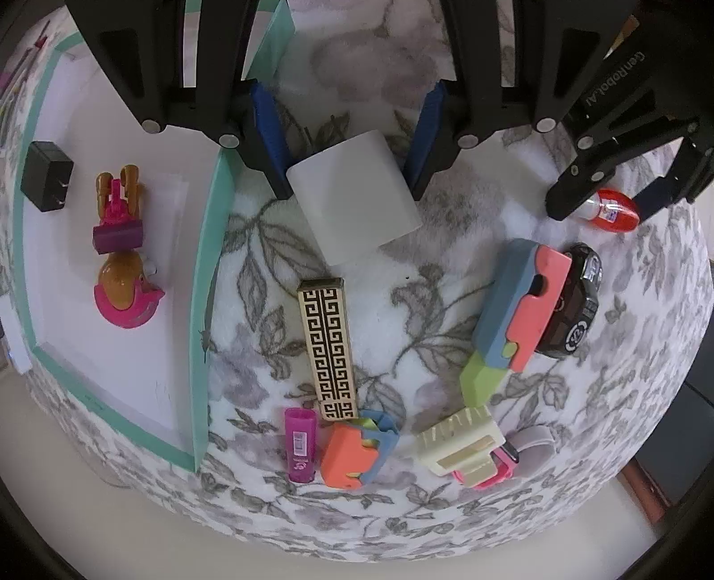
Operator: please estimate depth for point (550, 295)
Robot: Approximately 0.115 meters.
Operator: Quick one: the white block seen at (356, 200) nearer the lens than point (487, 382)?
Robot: Yes.
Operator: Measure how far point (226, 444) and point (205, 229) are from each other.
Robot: Approximately 0.169 meters.
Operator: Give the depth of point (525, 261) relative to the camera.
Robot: Approximately 0.113 meters.
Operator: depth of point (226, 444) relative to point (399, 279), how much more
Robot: Approximately 0.029 meters.
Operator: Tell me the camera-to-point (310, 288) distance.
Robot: Approximately 0.120 meters.
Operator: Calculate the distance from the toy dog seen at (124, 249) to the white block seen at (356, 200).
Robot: Approximately 0.113 meters.
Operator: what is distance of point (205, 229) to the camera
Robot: Approximately 0.098 meters.
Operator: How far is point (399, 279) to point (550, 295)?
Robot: Approximately 0.082 meters.
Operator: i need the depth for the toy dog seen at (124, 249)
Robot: Approximately 0.099 meters.
